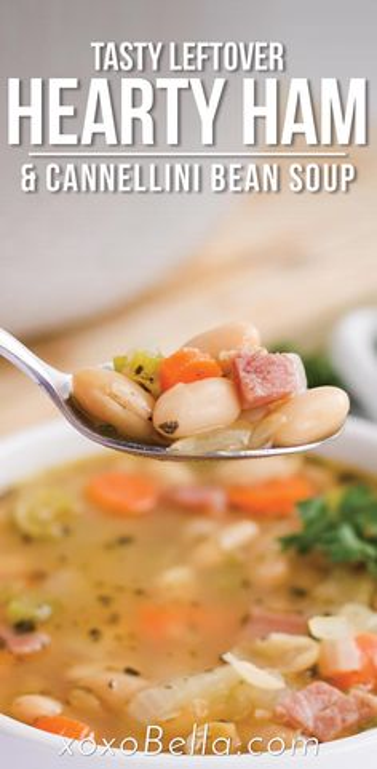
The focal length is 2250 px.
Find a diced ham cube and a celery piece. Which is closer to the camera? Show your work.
Diced ham cube: pixel (267, 378), depth ~ 48.5 cm
Celery piece: pixel (43, 513), depth ~ 57.9 cm
Depths: 48.5 < 57.9
Closer: diced ham cube
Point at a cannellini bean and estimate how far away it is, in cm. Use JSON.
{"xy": [197, 408], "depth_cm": 47.9}
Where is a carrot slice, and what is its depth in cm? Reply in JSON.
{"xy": [270, 496], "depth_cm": 59.2}
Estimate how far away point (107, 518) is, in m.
0.59
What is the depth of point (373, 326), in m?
0.67
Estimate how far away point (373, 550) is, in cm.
55.9
